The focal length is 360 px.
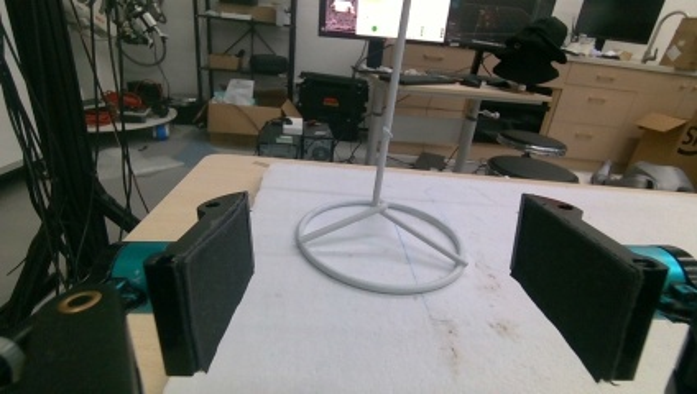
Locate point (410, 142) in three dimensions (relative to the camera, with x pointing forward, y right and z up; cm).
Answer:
(284.6, 48.7, 44.0)

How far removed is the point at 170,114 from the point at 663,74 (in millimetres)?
3707

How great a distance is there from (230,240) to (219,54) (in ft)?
10.660

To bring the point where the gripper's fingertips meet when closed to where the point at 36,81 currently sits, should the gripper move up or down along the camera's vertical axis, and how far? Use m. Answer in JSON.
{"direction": "up", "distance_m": 0.298}

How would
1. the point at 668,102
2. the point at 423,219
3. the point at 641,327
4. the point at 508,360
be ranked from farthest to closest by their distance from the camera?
the point at 668,102
the point at 423,219
the point at 508,360
the point at 641,327

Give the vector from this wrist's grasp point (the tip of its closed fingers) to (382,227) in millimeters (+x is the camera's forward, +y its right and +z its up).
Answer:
(211, 21, -20)

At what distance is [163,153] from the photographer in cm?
231.6

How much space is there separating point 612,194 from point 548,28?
4.611 ft

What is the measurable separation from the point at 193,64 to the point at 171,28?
0.304 metres

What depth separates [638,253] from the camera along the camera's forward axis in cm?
7.3

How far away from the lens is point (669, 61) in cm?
278.5

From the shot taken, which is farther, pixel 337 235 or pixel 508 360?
pixel 337 235

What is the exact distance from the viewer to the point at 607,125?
2801 millimetres

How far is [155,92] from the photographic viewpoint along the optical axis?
9.070 feet

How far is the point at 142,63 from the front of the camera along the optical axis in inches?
113.26

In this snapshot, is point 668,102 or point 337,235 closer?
point 337,235

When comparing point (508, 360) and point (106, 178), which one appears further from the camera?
point (106, 178)

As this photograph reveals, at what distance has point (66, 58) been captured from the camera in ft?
3.015

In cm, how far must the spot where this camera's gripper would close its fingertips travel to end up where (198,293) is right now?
6.0

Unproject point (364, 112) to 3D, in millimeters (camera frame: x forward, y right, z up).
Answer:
(2760, 117, 656)

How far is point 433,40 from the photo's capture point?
174.3 centimetres

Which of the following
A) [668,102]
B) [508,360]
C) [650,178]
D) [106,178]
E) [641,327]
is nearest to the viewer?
[641,327]

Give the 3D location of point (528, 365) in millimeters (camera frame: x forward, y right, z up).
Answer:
(197, 100, -93)

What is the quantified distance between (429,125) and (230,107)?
149.1cm

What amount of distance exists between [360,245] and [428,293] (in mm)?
71

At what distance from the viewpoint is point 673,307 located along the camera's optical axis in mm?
70

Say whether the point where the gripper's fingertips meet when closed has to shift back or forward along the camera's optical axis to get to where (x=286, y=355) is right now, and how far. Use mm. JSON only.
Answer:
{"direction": "forward", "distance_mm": 74}
